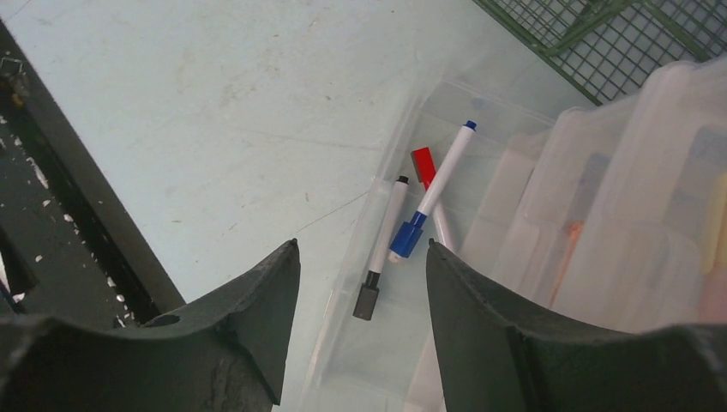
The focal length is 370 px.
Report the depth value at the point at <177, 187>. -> ~26.6 centimetres
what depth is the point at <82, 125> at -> ~26.2 centimetres
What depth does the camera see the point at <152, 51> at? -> ~26.7 centimetres
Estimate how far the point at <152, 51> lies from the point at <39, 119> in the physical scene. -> ~9.2 centimetres
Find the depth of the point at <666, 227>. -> ~14.4 centimetres
